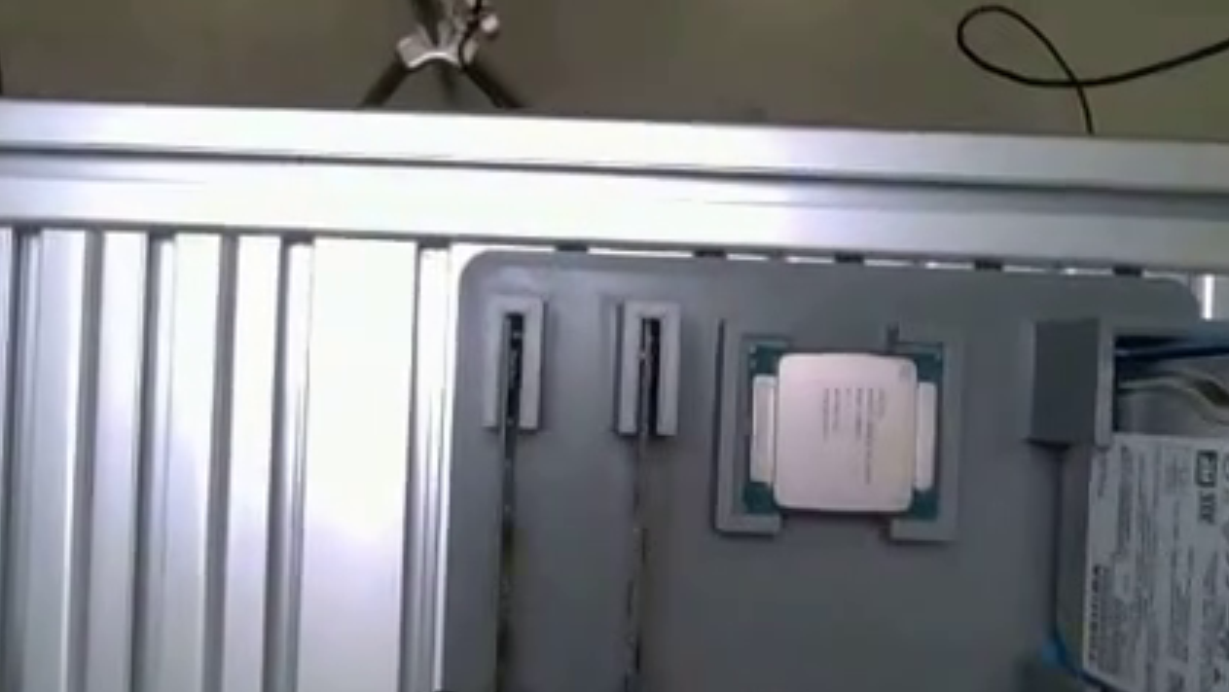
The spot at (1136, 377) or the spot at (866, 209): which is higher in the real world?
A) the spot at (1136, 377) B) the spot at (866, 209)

A

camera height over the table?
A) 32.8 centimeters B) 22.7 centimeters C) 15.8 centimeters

A

